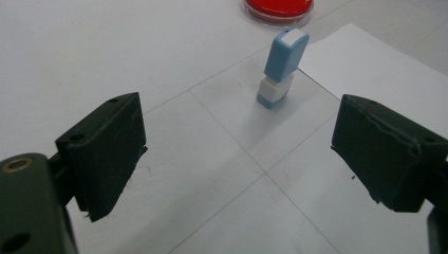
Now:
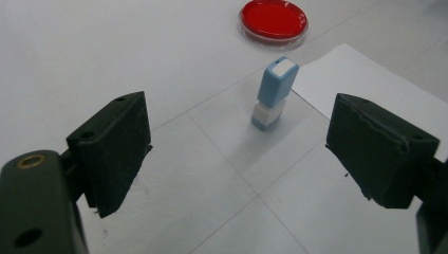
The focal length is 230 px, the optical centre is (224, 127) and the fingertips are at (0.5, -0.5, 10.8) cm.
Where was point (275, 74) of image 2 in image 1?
[284, 43]
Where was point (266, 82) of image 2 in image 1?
[274, 53]
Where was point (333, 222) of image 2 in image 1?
[344, 200]
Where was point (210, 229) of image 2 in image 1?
[217, 206]
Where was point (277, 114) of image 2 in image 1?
[284, 91]
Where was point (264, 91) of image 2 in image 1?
[272, 64]
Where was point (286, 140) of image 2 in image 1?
[294, 118]
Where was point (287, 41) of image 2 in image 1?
[293, 20]
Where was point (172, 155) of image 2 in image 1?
[175, 132]
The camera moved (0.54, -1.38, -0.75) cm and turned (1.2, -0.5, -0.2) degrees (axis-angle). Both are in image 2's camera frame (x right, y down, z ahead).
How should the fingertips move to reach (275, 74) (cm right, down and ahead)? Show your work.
In image 1: (284, 43)
Lens distortion: small
Corrected for the turn = (284, 43) rotated by (-1.2, 0.5, 0.2) degrees = (286, 48)
Parallax in y = 48 - 74 = -26 px
Pixels from centre = 48 - 127 = -79 px
Depth = (focal length · move down - pixels from centre · move ahead) / parallax = (230 · (-1.38) - (-79) · (-0.75)) / (-26) = (-317.4 - 59.25) / (-26) = -376.65 / (-26) = 14.5 cm
Right of the camera = (x - centre x) · depth / focal length = (275 - 224) · 14.5 / 230 = 3.2 cm
Down from the camera = (y - centre y) · depth / focal length = (74 - 127) · 14.5 / 230 = -3.3 cm
From the fingertips = (right, down, depth) - fingertips = (3.2, -3.3, 14.5) - (0.5, -0.5, 10.8) = (2.7, -2.8, 3.7) cm
Between the fingers? no
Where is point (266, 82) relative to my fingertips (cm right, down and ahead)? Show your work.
In image 1: (274, 53)
Lens distortion: small
Corrected for the turn = (274, 53) rotated by (-1.2, 0.5, 0.2) degrees = (276, 58)
Parallax in y = 58 - 82 = -24 px
Pixels from centre = 58 - 127 = -69 px
Depth = (focal length · move down - pixels from centre · move ahead) / parallax = (230 · (-1.38) - (-69) · (-0.75)) / (-24) = (-317.4 - 51.75) / (-24) = -369.15 / (-24) = 15.4 cm
Right of the camera = (x - centre x) · depth / focal length = (266 - 224) · 15.4 / 230 = 2.8 cm
Down from the camera = (y - centre y) · depth / focal length = (82 - 127) · 15.4 / 230 = -3.0 cm
From the fingertips = (right, down, depth) - fingertips = (2.8, -3.0, 15.4) - (0.5, -0.5, 10.8) = (2.3, -2.5, 4.6) cm
Between the fingers? no
